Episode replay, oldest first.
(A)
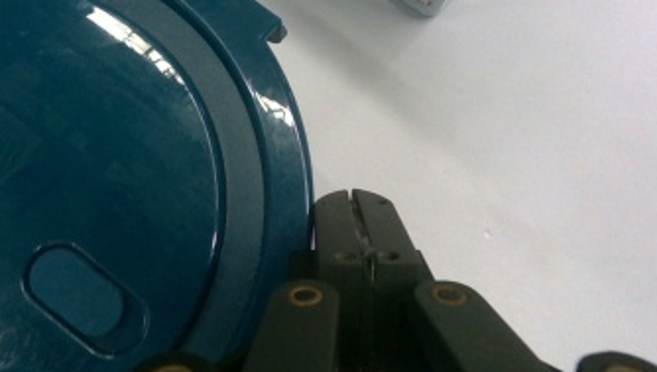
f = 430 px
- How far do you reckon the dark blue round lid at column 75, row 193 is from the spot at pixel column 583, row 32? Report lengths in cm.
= 21.2
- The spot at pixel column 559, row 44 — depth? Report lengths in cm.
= 19.2
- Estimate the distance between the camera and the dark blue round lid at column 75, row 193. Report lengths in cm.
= 12.4
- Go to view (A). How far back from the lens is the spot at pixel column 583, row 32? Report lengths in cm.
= 19.4
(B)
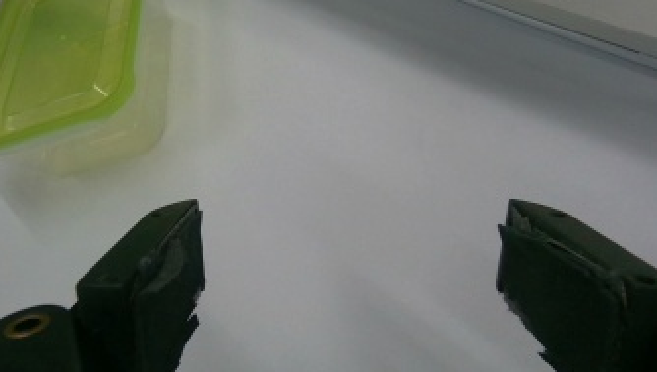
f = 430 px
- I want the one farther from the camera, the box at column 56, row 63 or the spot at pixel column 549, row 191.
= box at column 56, row 63
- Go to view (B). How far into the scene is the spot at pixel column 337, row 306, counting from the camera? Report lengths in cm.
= 18.3
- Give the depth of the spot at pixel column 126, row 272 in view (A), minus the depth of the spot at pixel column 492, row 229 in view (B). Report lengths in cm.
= -6.2
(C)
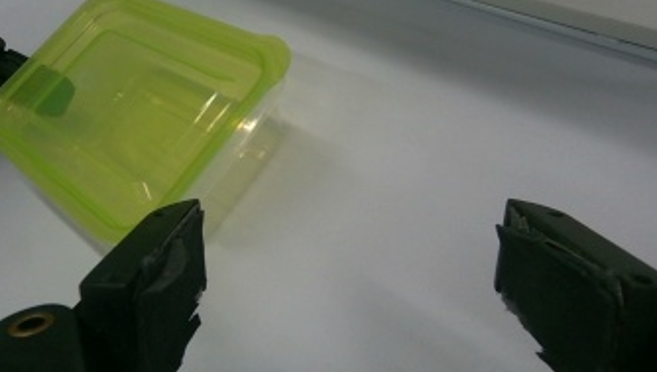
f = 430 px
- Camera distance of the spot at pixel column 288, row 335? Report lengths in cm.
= 17.9
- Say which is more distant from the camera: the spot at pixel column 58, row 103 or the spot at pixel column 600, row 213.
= spot at pixel column 58, row 103
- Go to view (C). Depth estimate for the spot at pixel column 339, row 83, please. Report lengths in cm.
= 23.6
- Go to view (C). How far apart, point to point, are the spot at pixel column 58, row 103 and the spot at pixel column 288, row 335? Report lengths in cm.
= 18.6
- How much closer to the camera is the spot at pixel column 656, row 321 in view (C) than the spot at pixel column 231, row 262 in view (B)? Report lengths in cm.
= 13.8
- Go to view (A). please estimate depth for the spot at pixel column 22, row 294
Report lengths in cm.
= 11.5
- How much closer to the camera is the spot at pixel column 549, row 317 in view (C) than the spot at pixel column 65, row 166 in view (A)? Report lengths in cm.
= 4.2
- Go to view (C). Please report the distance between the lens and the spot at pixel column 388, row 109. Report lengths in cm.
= 22.0
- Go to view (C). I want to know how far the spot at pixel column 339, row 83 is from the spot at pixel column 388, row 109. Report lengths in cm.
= 3.4
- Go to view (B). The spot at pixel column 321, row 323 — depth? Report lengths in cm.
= 18.1
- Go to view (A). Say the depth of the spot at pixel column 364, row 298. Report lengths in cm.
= 7.9
